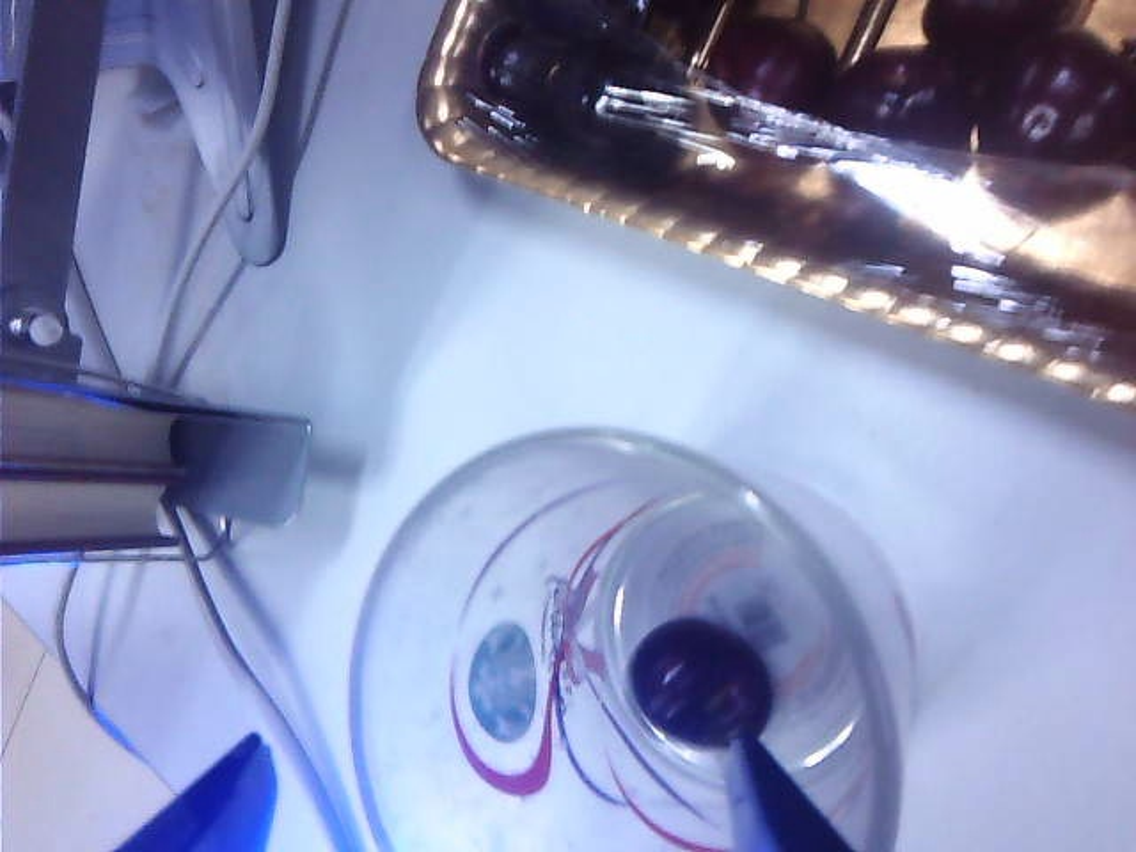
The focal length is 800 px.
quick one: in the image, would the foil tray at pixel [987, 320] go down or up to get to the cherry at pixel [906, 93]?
up
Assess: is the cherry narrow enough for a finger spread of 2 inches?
yes
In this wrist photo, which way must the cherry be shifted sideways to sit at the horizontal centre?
left
